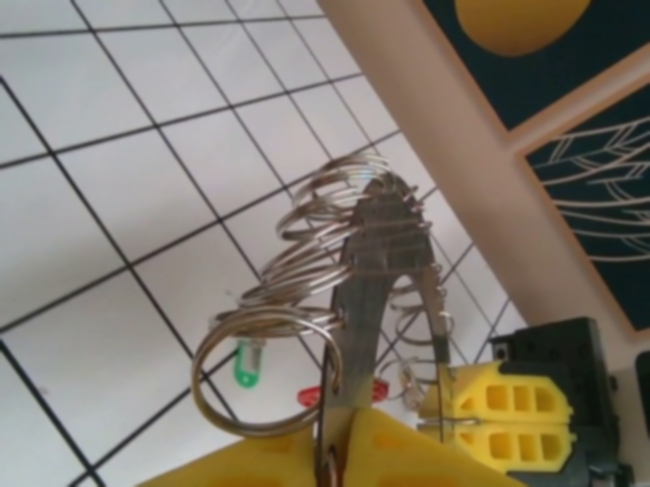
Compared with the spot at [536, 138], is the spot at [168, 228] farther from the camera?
no
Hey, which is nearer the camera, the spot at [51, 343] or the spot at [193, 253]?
the spot at [51, 343]
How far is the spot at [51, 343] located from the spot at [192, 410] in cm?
10.5 cm
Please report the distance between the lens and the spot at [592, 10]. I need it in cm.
62.7 cm
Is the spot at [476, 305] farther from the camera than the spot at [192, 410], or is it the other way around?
the spot at [476, 305]
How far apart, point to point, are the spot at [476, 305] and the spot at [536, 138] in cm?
25.1 cm
